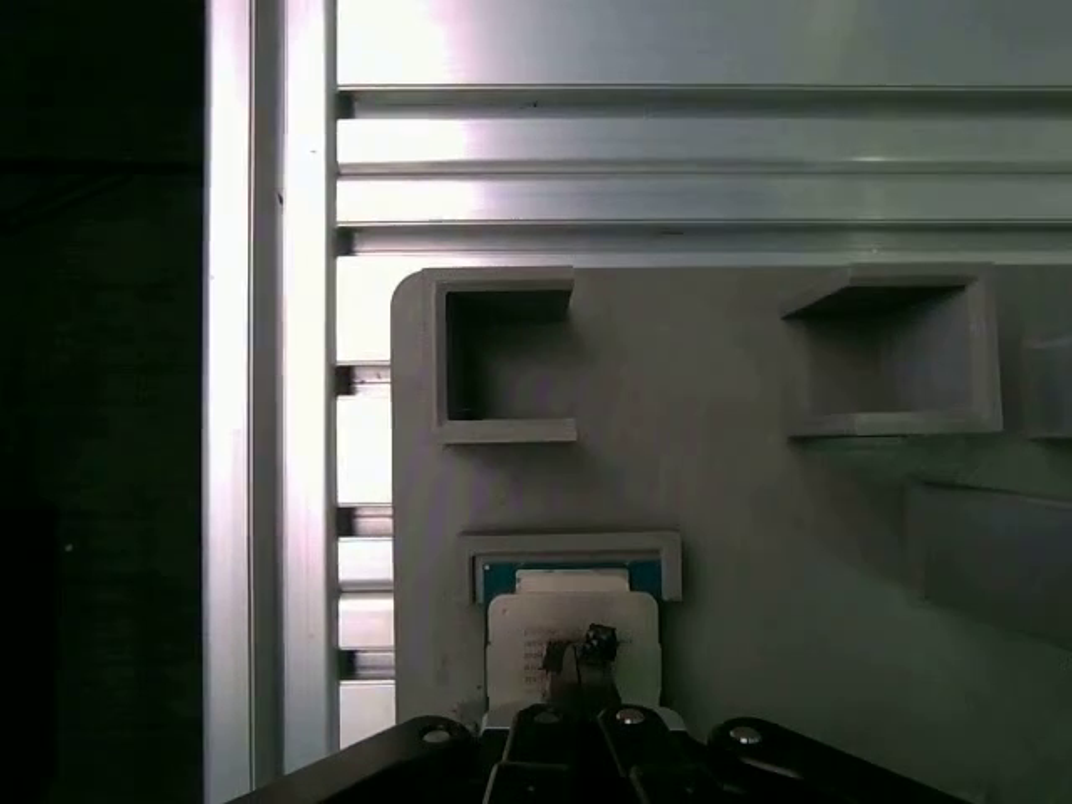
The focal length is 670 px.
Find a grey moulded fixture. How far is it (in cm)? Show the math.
Position in the image: (895, 344)
Endpoints: (794, 354), (997, 345)
Apparent size = sqrt((997 - 794)**2 + (354 - 345)**2) = 203 px
True size ~ 4.9 cm
Distance from the camera = focal length * true size / apparent size = 670 * 4.9 / 203 = 16.2 cm
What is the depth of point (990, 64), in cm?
19.3
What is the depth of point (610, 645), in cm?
16.1
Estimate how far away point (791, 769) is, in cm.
10.0
